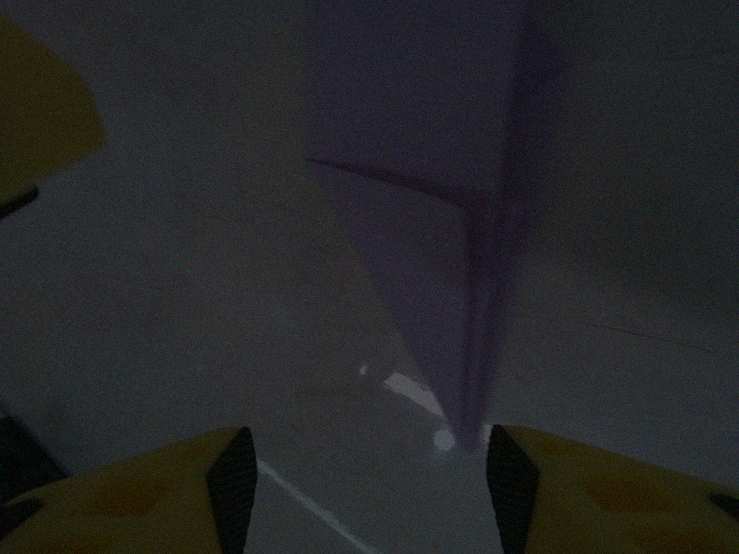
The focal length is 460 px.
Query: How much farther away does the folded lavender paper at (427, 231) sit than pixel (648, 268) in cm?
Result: About 3.6 cm.
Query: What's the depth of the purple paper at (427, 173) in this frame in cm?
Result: About 16.9 cm.
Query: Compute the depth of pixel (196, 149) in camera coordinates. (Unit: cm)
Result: About 23.2 cm.
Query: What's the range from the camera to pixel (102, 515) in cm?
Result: About 6.3 cm.
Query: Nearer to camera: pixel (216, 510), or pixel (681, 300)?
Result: Pixel (216, 510).
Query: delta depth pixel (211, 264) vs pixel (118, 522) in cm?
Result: About 17.5 cm.
